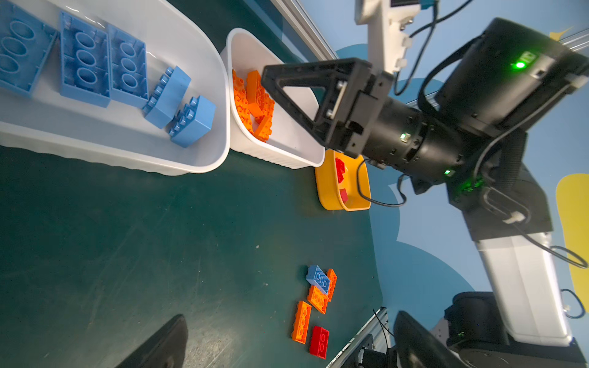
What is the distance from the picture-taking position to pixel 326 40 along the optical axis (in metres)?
0.575

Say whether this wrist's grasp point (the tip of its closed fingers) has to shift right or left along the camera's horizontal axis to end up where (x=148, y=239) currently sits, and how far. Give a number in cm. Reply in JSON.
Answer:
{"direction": "left", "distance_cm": 15.4}

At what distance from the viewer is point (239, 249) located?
310 mm

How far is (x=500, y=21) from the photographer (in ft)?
0.477

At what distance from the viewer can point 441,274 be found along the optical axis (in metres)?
0.716

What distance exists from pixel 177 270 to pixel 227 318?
9.6 cm

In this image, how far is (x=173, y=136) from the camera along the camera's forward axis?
24.8cm

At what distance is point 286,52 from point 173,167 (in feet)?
1.435

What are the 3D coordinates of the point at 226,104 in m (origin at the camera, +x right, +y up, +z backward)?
(-0.078, 0.103, -0.249)

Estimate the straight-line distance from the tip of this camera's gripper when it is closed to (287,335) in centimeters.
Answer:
32.4

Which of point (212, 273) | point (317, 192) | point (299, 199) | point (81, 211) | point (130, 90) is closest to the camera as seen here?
point (81, 211)

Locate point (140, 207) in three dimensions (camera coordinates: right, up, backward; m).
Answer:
(-0.161, -0.011, -0.221)

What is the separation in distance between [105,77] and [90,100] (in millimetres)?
24

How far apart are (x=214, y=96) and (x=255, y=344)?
0.332m

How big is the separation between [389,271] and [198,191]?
790mm

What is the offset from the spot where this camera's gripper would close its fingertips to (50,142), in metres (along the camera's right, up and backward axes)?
(-0.156, 0.083, -0.038)

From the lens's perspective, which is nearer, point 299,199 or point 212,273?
point 212,273

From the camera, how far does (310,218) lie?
471 millimetres

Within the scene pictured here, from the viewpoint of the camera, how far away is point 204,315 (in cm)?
25.7

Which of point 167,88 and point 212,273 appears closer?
point 167,88

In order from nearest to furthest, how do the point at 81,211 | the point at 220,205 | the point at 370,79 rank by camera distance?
1. the point at 370,79
2. the point at 81,211
3. the point at 220,205

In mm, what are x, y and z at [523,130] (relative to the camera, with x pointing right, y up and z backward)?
(170, 45, -150)

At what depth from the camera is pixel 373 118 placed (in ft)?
0.524

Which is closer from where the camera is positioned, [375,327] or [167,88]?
[167,88]

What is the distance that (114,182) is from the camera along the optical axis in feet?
0.677

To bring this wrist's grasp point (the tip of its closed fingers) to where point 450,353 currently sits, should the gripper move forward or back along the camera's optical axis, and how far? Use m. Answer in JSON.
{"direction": "back", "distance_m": 0.027}

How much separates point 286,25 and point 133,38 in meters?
0.411
